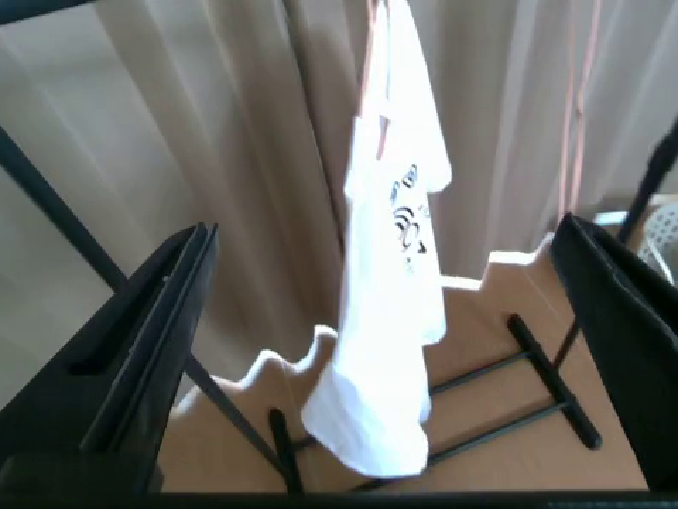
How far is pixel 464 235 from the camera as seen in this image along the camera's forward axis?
4.245ft

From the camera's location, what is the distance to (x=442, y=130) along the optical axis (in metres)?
1.029

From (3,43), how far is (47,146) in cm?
16.0

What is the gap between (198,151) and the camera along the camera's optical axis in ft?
2.652

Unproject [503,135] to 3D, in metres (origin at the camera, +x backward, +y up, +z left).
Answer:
(-1.042, 0.271, -0.373)

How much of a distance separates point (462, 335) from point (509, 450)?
1.107 ft

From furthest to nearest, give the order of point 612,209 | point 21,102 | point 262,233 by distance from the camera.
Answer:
point 612,209, point 262,233, point 21,102

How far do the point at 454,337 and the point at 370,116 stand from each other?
107.0 cm

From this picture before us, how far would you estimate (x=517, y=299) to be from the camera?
1.423m

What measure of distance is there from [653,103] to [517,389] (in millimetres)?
808

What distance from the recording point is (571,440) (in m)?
1.155

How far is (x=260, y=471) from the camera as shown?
1.228 meters

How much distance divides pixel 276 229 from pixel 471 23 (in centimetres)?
55.3

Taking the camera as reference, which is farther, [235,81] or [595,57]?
[595,57]

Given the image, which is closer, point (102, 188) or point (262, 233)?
point (102, 188)

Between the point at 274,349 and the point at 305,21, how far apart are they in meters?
0.890

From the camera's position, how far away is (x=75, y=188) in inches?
31.20

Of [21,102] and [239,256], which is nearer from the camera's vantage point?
[21,102]

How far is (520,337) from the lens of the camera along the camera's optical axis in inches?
52.05

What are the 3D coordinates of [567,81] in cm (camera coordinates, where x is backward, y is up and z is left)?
(-99.6, 37.8, -49.8)

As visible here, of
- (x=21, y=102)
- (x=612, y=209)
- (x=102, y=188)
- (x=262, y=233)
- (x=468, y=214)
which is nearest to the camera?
(x=21, y=102)

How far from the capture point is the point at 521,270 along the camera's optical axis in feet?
4.866

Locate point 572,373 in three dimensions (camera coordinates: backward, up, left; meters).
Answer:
(-1.255, -0.328, -0.642)
